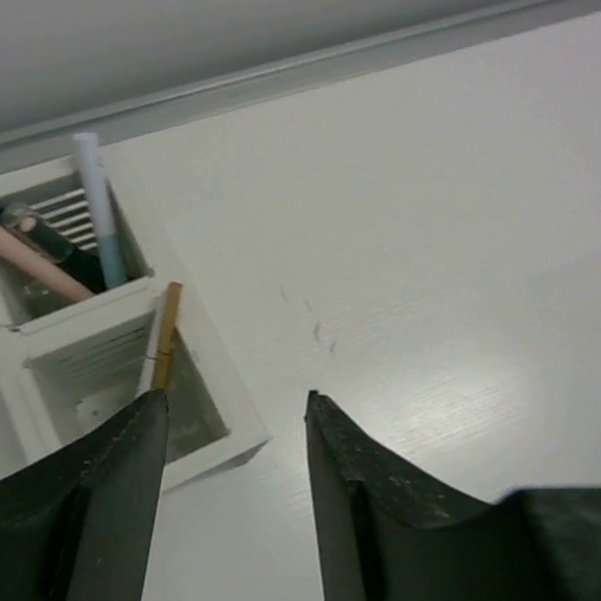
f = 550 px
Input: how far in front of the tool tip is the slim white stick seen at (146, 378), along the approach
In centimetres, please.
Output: 9.2 centimetres.
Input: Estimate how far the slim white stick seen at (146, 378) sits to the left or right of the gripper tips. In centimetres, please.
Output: 5.5 centimetres left.
